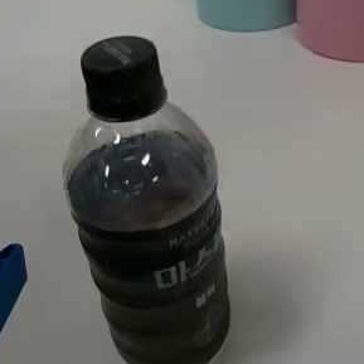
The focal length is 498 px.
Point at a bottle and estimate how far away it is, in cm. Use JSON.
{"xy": [153, 212], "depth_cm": 20.0}
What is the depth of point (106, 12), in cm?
72.6
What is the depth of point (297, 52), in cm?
57.7
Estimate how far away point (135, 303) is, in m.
0.231
